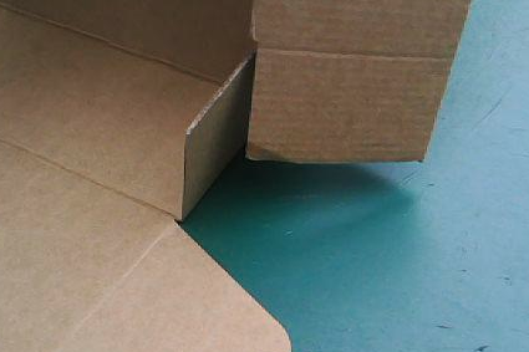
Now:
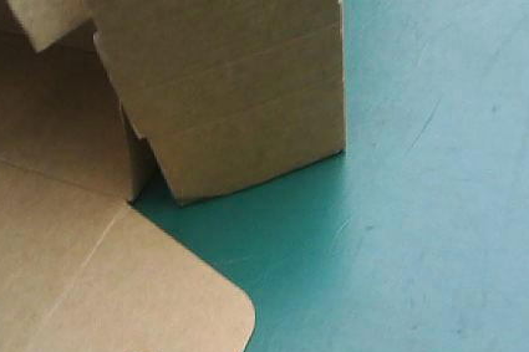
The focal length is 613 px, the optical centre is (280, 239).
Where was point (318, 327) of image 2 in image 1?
[372, 259]
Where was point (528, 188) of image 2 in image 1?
out of view
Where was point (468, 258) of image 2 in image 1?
[522, 219]
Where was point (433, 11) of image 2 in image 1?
[511, 17]
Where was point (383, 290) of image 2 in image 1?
[438, 237]
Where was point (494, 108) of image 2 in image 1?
out of view
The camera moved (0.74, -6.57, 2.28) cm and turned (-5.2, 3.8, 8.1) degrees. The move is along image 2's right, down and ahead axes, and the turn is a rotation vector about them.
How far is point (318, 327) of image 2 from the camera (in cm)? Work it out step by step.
Match in image 1: (372, 259)
Lens distortion: small
With the camera's turn undone = (372, 259) rotated by (5.2, -3.8, -8.1) degrees = (329, 193)
Parallax in y = 193 - 327 = -134 px
Pixels from centre = 193 - 239 = -46 px
Depth = (focal length * move down - pixels from centre * move ahead) / parallax = (613 * (-6.57) - (-46) * 2.28) / (-134) = (-4027.41 - (-104.88)) / (-134) = -3922.53 / (-134) = 29.3 cm
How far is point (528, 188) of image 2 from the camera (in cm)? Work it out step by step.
Match in image 1: out of view, so can't triangulate
Depth by eye: about 32.5 cm
